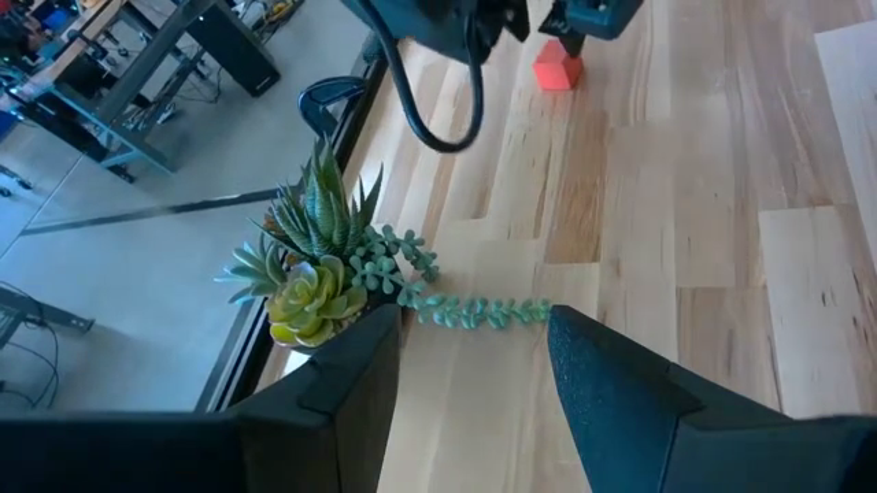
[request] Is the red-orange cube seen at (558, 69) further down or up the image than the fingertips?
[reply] In the image, the red-orange cube seen at (558, 69) appears further up.
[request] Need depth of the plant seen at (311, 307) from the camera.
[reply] 0.282 meters.
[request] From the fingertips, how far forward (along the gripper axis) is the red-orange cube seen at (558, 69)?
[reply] Still 0.314 meters.
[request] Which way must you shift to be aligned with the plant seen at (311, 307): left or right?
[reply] The plant seen at (311, 307)? left.
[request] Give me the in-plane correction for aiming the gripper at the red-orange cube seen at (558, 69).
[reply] 0.089 meters to the right and 0.072 meters up, then it's aligned.
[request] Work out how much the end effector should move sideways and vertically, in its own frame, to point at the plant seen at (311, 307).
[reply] To line the gripper up with the plant seen at (311, 307) in its own frame, it should move 0.093 meters to the left and 0.075 meters down.
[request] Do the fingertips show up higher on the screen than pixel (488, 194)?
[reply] No.
